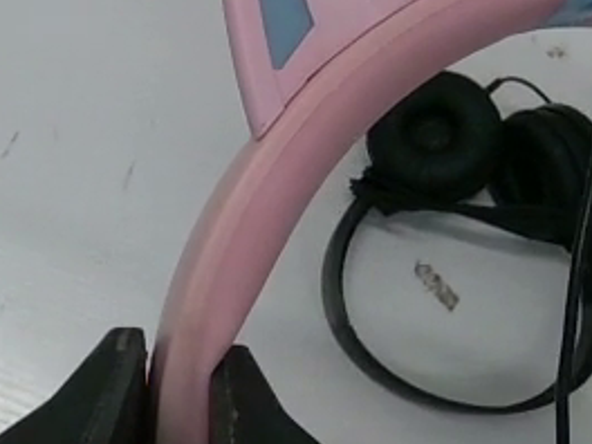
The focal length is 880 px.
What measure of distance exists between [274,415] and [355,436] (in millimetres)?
353

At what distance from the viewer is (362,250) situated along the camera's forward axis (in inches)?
18.82

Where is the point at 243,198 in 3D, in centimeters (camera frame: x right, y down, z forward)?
(-0.8, -0.3, 12.7)

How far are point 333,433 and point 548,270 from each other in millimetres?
152

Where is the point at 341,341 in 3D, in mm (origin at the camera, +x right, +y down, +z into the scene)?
(23, 61, 452)

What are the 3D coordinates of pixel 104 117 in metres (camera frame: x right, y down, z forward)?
(-0.104, -0.056, 0.472)

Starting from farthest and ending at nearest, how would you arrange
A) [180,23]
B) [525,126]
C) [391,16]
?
[180,23] → [525,126] → [391,16]

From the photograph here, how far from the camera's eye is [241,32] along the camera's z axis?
0.132m

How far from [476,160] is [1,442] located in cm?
37.9

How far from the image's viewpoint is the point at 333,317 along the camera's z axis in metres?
0.449

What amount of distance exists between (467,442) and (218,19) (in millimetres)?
268

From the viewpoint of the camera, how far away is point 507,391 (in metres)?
0.470

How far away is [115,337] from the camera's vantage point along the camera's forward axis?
143 mm

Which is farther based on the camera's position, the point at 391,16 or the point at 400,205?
the point at 400,205

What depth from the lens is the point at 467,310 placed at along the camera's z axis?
48.0cm

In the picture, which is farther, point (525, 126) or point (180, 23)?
point (180, 23)

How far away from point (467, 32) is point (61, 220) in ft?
1.131

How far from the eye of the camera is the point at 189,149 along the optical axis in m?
0.476

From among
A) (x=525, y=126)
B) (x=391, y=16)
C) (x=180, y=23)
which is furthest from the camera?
(x=180, y=23)

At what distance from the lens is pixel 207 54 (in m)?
0.495

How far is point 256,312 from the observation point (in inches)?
17.95

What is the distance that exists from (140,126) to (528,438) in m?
0.262
